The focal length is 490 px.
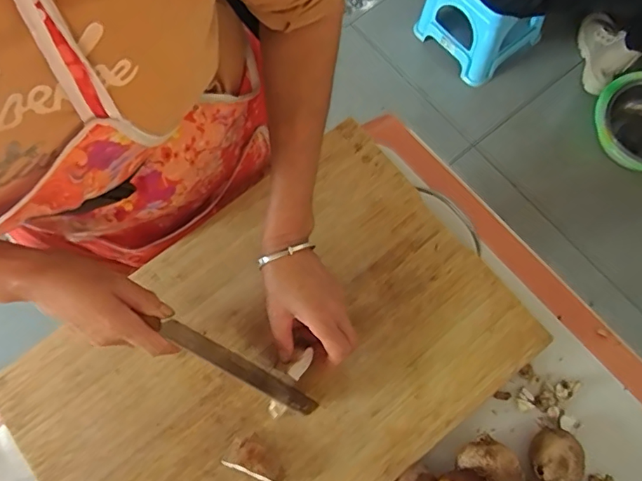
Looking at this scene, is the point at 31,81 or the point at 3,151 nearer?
the point at 31,81

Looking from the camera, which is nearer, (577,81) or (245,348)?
(245,348)

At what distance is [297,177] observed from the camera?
431 millimetres

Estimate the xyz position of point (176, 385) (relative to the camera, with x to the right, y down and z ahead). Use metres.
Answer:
(-0.146, 0.148, 0.500)

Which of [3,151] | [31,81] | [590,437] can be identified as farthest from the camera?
[590,437]

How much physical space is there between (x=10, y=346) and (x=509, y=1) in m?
1.523

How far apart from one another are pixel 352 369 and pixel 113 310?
23.2cm

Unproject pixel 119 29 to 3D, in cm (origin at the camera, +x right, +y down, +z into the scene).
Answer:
(-8.9, -9.4, 21.8)

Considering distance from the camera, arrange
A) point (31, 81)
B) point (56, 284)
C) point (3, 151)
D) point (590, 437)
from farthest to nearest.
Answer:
point (590, 437), point (56, 284), point (3, 151), point (31, 81)

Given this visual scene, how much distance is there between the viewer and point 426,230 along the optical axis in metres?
0.532

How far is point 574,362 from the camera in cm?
50.0

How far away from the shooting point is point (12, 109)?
22.4 cm

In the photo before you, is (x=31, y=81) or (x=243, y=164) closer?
(x=31, y=81)

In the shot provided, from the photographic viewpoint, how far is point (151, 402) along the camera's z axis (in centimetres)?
48.6

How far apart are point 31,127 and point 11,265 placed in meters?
0.189

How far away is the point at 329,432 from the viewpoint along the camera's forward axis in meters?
0.480

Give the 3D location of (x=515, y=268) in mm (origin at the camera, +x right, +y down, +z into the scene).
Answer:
(217, 31, 539)

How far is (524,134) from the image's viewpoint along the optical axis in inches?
59.85

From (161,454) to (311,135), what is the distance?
344 millimetres

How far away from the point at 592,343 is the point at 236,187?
0.428 metres

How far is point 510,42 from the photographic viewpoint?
1.404 m

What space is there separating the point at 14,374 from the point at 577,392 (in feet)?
1.897

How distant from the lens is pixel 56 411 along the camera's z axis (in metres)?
0.501
